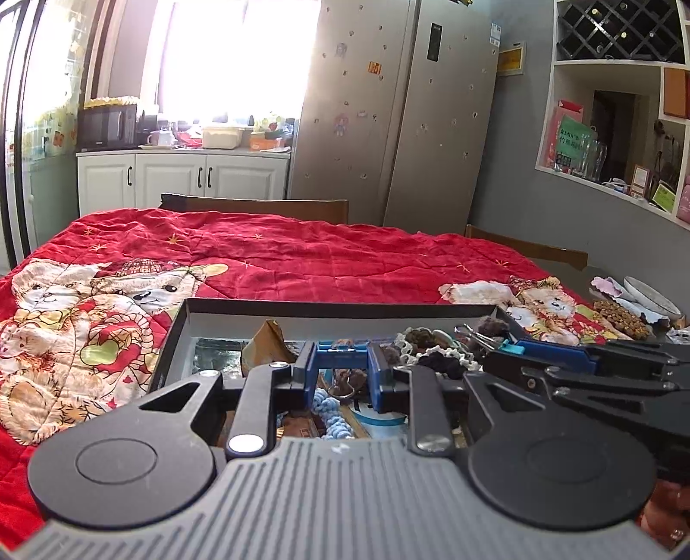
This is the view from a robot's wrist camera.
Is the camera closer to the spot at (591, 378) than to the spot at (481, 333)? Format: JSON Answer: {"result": true}
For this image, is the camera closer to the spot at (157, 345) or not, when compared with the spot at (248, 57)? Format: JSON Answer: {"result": true}
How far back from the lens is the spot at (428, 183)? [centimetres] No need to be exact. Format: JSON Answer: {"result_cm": 146}
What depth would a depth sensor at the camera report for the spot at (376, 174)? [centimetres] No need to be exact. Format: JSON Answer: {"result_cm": 140}
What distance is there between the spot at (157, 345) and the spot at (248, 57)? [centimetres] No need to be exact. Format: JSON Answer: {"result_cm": 215}
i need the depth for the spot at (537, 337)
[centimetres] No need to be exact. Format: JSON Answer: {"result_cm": 34}
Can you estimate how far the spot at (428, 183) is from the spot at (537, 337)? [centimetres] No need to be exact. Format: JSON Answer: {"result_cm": 124}
